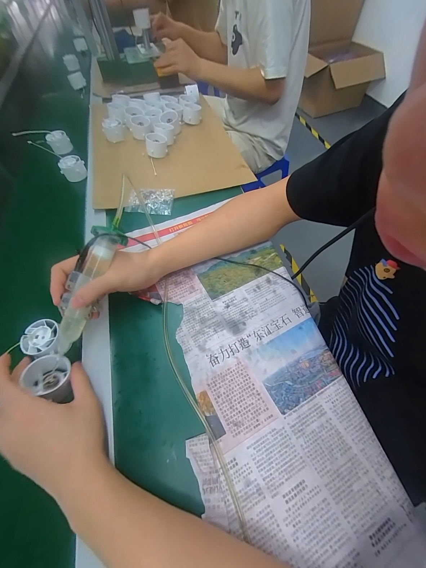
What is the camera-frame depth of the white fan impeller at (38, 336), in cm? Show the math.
Opposite edges: (39, 320), (39, 357)
Actual span parallel to the image plane ≈ 5.1 cm
Apparent span = 357 - 320 = 37 px
Focal length ≈ 220 px
Distance = focal length × actual span / apparent span = 220 × 5.1 / 37 = 30.3 cm
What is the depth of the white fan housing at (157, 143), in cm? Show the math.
Opposite edges: (155, 132), (155, 158)
Actual span parallel to the image plane ≈ 6.5 cm
Apparent span = 158 - 132 = 26 px
Distance = focal length × actual span / apparent span = 220 × 6.5 / 26 = 55.0 cm
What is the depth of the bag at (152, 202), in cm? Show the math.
Opposite edges: (127, 201), (173, 203)
Actual span parallel to the image plane ≈ 9.8 cm
Apparent span = √((173 - 127)² + (203 - 201)²) = 46 px
Distance = focal length × actual span / apparent span = 220 × 9.8 / 46 = 46.9 cm
